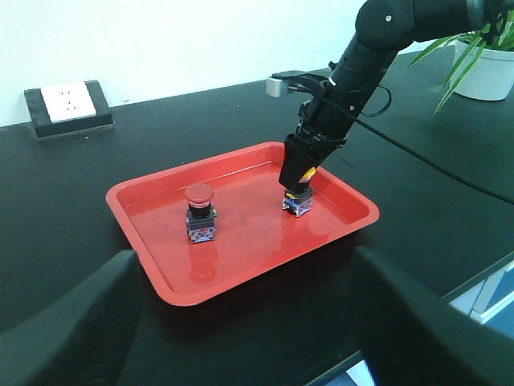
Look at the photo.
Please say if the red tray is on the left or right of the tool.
Right
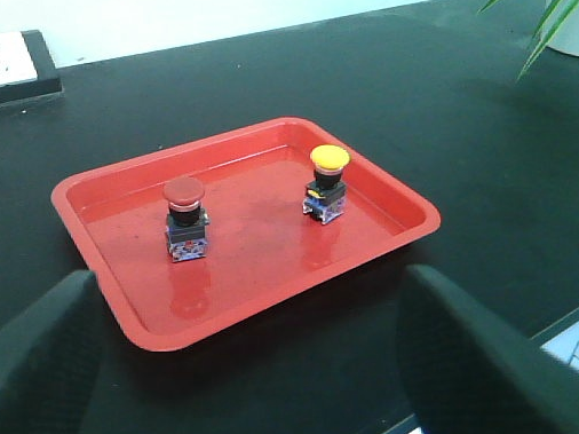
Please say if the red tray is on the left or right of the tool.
Right
